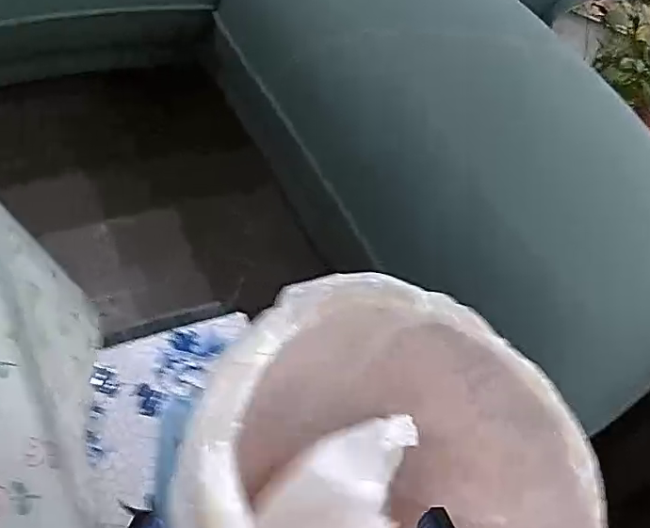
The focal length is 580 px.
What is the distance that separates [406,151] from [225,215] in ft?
1.481

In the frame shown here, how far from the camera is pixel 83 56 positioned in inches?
29.86

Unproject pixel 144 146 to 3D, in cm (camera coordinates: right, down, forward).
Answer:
(-31.8, -22.0, 99.9)

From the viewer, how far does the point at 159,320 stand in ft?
2.643

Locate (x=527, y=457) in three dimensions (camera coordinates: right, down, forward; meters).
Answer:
(0.136, 0.124, 0.354)

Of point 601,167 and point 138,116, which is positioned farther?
point 138,116

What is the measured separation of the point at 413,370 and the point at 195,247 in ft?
1.968

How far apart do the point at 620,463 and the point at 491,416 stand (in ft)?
2.180

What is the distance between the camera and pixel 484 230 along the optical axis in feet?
1.838

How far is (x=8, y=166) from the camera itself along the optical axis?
859mm

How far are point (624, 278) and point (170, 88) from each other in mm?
908

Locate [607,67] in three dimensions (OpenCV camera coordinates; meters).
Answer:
(0.848, -0.628, 1.549)

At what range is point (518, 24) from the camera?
960 millimetres

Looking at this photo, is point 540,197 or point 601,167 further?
point 601,167

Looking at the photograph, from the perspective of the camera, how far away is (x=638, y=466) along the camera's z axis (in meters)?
0.828

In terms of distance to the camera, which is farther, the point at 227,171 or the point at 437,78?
the point at 227,171

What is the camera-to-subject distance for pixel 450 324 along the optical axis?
0.343 metres

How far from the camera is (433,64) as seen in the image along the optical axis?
2.272ft

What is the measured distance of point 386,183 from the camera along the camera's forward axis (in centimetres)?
60.0

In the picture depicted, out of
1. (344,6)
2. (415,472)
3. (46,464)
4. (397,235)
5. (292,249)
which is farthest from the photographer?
(292,249)

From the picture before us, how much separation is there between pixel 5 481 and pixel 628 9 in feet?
6.082

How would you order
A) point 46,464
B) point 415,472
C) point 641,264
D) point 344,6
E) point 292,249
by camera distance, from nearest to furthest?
1. point 46,464
2. point 415,472
3. point 641,264
4. point 344,6
5. point 292,249

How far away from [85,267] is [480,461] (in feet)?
2.110
